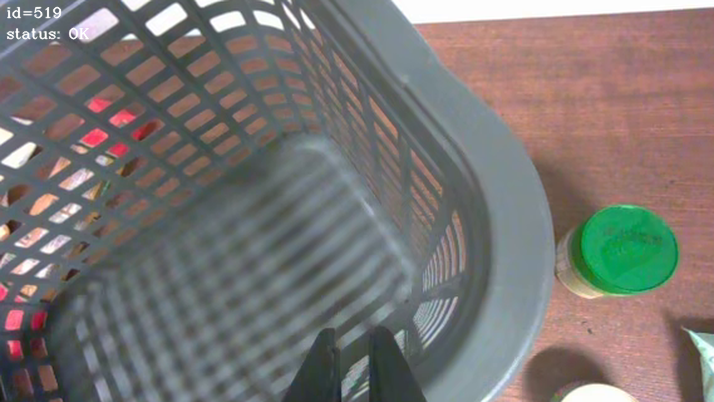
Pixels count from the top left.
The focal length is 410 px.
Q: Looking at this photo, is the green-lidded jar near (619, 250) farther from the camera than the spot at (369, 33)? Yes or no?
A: Yes
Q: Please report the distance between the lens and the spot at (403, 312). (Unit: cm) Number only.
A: 36.9
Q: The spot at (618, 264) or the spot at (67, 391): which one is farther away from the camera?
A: spot at (67, 391)
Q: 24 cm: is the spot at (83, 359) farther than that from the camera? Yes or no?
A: Yes
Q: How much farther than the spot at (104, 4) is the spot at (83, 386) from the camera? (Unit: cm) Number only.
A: 16.2
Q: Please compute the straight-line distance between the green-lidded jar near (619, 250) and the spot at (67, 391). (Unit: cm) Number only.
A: 51.7
